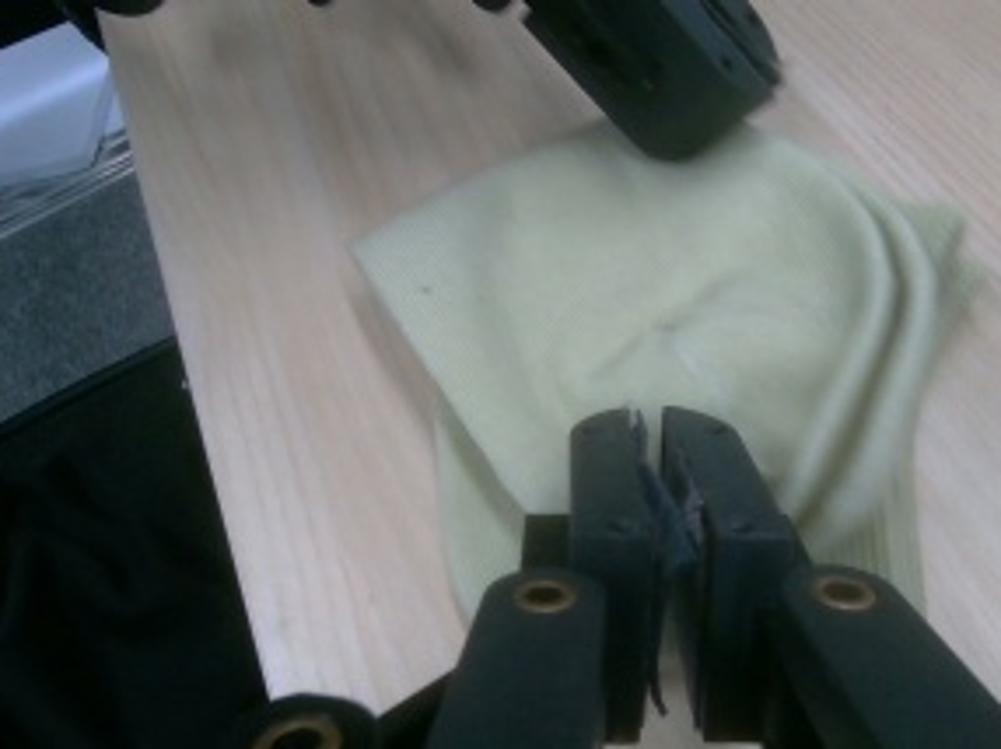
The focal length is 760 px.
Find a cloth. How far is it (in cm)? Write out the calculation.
Position in the image: (659, 278)
Endpoints: (427, 372), (934, 364)
Apparent size = √((934 − 427)² + (372 − 364)²) = 507 px
True size ≈ 8.3 cm
Distance = focal length × true size / apparent size = 760 × 8.3 / 507 = 12.4 cm
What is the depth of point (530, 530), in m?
0.084
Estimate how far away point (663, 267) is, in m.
0.131
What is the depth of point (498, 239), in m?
0.145
